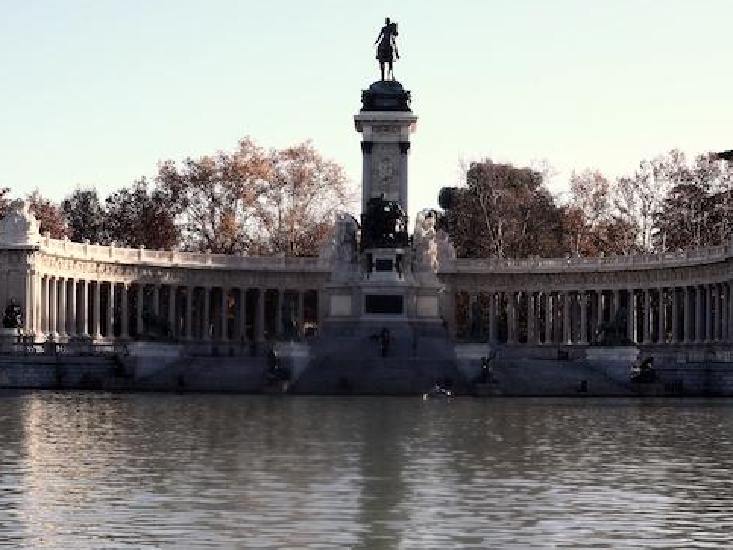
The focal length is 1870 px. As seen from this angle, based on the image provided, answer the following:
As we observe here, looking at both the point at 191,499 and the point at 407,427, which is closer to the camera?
the point at 191,499

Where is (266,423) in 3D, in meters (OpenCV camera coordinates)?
(-2.97, 4.38, 55.29)

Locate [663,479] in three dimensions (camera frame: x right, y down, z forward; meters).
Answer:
(5.72, 3.92, 35.80)

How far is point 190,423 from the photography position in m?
55.5

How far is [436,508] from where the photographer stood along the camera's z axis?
2959 cm

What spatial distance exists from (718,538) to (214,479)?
11332mm

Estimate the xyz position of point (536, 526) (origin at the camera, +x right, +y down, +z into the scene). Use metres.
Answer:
(2.48, 3.67, 27.21)

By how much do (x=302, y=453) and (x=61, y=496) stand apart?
1072cm

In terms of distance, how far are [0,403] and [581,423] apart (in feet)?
84.1

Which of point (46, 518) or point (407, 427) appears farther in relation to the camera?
point (407, 427)

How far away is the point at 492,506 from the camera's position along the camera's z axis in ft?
98.4

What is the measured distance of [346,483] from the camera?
1322 inches

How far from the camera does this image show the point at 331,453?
1639 inches

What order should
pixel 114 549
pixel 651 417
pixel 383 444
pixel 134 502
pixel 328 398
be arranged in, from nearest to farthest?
pixel 114 549, pixel 134 502, pixel 383 444, pixel 651 417, pixel 328 398

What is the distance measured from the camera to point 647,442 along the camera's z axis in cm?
4800

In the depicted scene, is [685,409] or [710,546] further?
[685,409]

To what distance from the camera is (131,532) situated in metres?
26.0

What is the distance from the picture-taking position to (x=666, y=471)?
3773 cm

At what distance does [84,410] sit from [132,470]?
96.7ft

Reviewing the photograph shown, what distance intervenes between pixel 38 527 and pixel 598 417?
39384 millimetres

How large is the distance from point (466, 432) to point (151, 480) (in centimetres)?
1926

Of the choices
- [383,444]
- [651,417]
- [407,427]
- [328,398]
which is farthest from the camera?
[328,398]

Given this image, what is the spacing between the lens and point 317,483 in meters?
33.5
